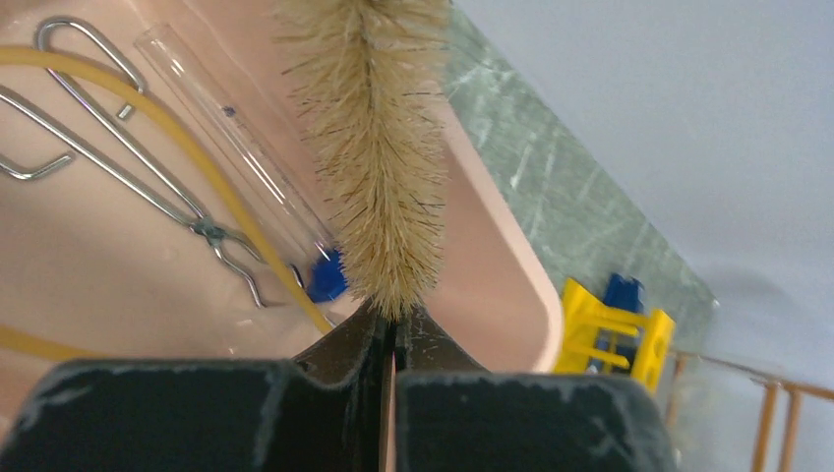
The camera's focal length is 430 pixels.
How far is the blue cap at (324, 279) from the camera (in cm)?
27.0
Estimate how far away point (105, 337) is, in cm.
22.2
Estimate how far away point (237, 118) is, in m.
0.240
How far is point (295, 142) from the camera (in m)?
0.241
